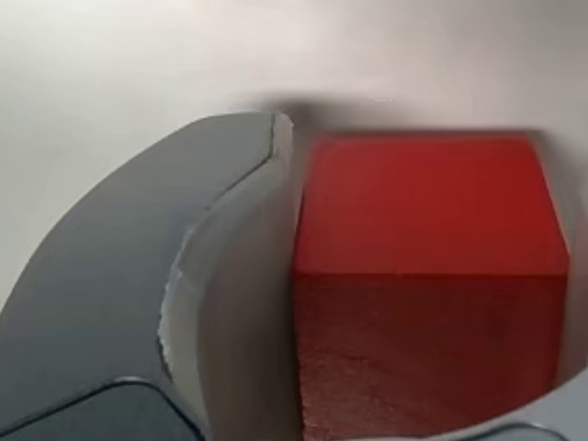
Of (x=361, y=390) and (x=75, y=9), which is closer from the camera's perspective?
(x=361, y=390)

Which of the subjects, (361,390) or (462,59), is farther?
(462,59)

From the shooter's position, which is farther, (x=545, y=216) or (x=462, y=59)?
(x=462, y=59)

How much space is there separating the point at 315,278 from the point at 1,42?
0.086 meters

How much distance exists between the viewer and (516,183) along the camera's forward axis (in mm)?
134

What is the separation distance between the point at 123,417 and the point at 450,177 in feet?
0.265

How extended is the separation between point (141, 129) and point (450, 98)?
0.206ft

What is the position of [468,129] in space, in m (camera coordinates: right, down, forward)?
(0.034, -0.018, 0.159)

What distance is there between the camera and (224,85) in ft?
0.523

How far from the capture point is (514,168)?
13.8 cm

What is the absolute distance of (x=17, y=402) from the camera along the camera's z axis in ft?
0.247

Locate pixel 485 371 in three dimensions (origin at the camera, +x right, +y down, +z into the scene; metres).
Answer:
(0.029, 0.023, 0.124)

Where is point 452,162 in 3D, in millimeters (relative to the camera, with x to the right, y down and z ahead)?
(28, -10, 141)

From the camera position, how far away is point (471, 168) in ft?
0.456

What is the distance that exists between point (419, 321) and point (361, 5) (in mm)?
61

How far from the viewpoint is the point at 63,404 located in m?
0.074

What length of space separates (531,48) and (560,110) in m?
0.014

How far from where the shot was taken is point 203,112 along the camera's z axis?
0.535 ft

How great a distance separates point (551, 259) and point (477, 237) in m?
0.011

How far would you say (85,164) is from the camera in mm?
174

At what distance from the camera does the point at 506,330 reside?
0.119 metres
